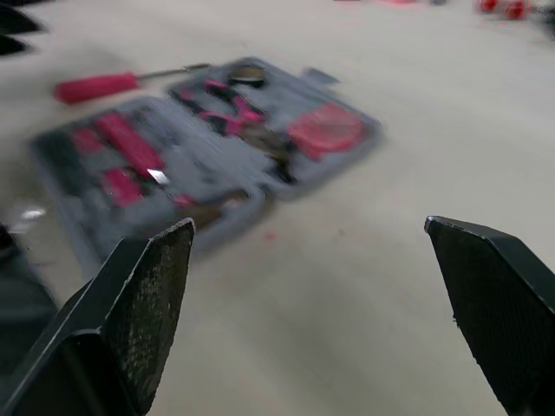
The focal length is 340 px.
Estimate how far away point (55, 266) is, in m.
0.221
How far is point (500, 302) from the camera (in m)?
0.068
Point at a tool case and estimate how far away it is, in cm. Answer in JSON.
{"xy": [206, 165], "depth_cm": 26.4}
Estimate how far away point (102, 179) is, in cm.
25.5
